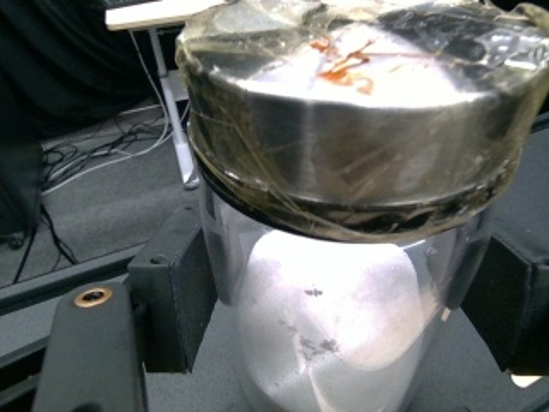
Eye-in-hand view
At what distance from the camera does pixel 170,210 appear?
1536 millimetres or so.
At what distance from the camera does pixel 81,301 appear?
68 millimetres or so.
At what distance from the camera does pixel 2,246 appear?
1443 millimetres or so.
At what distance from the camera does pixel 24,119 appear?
1772 millimetres or so.
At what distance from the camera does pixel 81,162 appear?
1836 millimetres or so.
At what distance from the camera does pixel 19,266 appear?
1364 millimetres or so.
